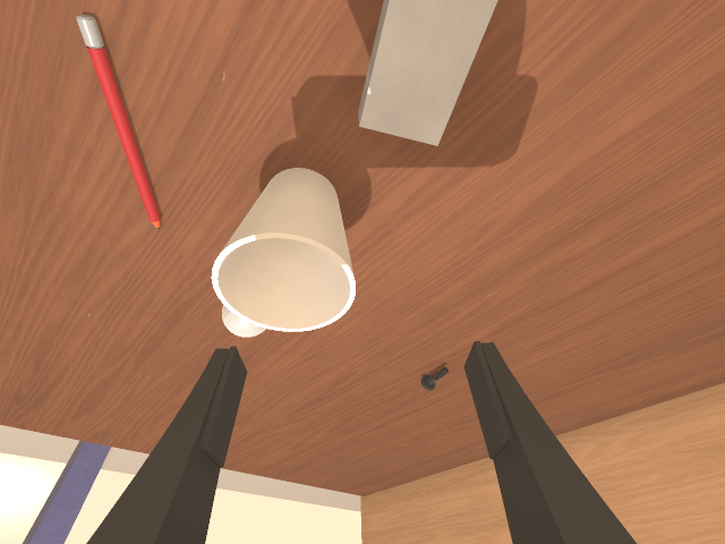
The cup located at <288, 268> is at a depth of 8.9 in.
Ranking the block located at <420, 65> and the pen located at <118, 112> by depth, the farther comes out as the pen.
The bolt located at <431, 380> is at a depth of 15.9 in.
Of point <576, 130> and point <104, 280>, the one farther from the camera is point <104, 280>.
